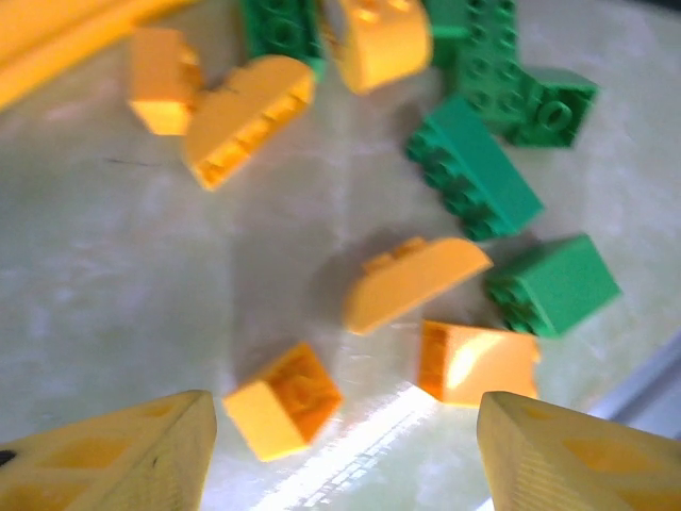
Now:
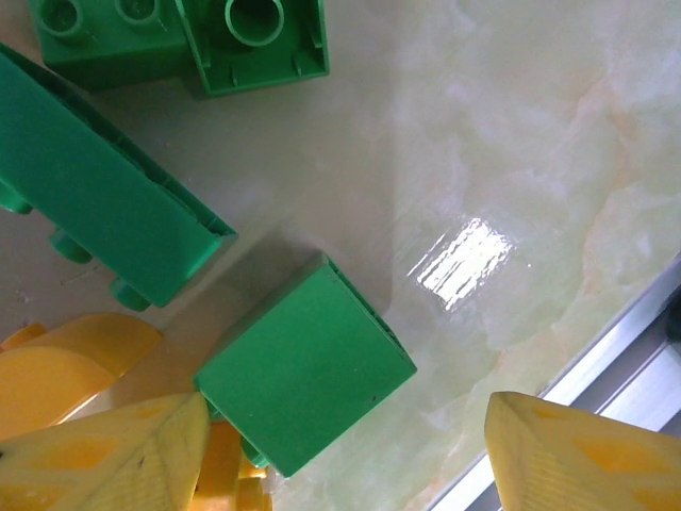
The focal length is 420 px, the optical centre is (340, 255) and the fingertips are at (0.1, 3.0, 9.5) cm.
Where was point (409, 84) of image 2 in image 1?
[598, 163]
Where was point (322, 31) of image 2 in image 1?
[578, 128]
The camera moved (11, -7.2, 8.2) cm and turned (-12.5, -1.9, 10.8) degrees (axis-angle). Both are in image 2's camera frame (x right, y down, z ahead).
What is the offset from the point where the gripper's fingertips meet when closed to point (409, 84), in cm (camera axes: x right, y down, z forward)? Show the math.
Match in image 1: (598, 163)
Lens distortion: small
Without the rotation = (598, 163) rotated by (12.5, 1.9, -10.8) degrees = (609, 2)
Shift in x = 609 - 409 = 200 px
Pixels from centre = 609 - 340 = 269 px
Depth = (focal length · move right - pixels from centre · move ahead) / shift = (420 · 11 - 269 · 8.2) / 200 = (4620 - 2205.8) / 200 = 2414.2 / 200 = 12.1 cm
Right of the camera = (x - centre x) · depth / focal length = (409 - 340) · 12.1 / 420 = 2.0 cm
Down from the camera = (y - centre y) · depth / focal length = (84 - 255) · 12.1 / 420 = -4.9 cm
From the fingertips = (right, down, depth) - fingertips = (2.0, -4.9, 12.1) - (0.1, 3.0, 9.5) = (1.9, -7.9, 2.6) cm
Between the fingers? no
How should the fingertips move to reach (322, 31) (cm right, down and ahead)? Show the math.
Match in image 1: (578, 128)
Lens distortion: small
Without the rotation = (578, 128) rotated by (12.5, 1.9, -10.8) degrees = (584, -36)
Shift in x = 584 - 322 = 262 px
Pixels from centre = 584 - 340 = 244 px
Depth = (focal length · move right - pixels from centre · move ahead) / shift = (420 · 11 - 244 · 8.2) / 262 = (4620 - 2000.8) / 262 = 2619.2 / 262 = 10.0 cm
Right of the camera = (x - centre x) · depth / focal length = (322 - 340) · 10.0 / 420 = -0.4 cm
Down from the camera = (y - centre y) · depth / focal length = (31 - 255) · 10.0 / 420 = -5.3 cm
From the fingertips = (right, down, depth) - fingertips = (-0.4, -5.3, 10.0) - (0.1, 3.0, 9.5) = (-0.5, -8.3, 0.5) cm
Between the fingers? no
